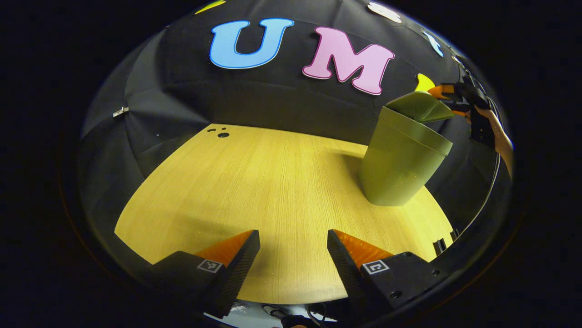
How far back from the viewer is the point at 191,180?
330mm

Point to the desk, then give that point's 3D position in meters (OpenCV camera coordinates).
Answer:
[272, 181], at (-0.052, 0.044, 0.393)

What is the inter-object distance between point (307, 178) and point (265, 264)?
0.960 feet

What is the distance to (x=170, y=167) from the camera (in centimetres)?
34.8

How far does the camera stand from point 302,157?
0.53m

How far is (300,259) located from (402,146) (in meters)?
0.34

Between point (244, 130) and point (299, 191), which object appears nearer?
point (299, 191)

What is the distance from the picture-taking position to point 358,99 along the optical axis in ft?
1.67

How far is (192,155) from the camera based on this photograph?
424 millimetres

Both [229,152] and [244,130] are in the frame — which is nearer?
[229,152]

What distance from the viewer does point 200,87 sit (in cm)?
46.1

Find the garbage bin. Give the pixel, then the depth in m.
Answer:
(403, 157), 0.259 m

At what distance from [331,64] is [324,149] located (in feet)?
1.36

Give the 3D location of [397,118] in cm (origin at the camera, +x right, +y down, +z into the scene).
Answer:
(25.6, -13.4, 26.3)

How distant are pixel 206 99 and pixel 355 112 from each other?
679mm

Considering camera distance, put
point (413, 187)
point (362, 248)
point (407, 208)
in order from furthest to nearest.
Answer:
point (407, 208), point (413, 187), point (362, 248)

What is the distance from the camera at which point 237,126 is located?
674 mm

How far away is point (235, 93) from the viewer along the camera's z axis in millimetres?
516

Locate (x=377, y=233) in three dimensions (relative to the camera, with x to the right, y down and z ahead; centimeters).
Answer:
(21.5, 18.8, 28.2)
